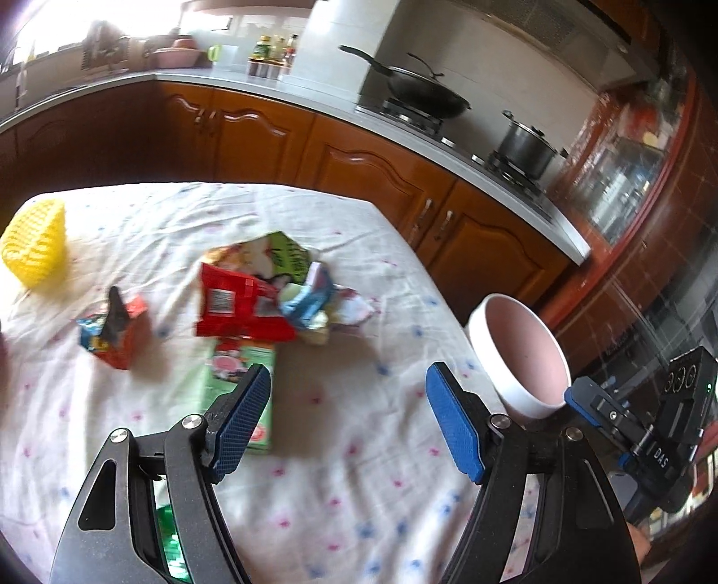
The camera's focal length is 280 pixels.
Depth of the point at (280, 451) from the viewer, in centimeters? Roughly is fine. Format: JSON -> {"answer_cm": 17}
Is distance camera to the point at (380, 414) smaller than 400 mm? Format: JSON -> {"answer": true}
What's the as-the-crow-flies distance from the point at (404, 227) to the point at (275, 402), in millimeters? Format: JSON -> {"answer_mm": 726}
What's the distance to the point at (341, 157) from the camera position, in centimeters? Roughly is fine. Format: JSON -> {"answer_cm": 76}
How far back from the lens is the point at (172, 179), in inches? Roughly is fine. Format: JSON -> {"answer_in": 40}
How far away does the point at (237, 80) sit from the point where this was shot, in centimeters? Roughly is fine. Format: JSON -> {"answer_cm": 73}
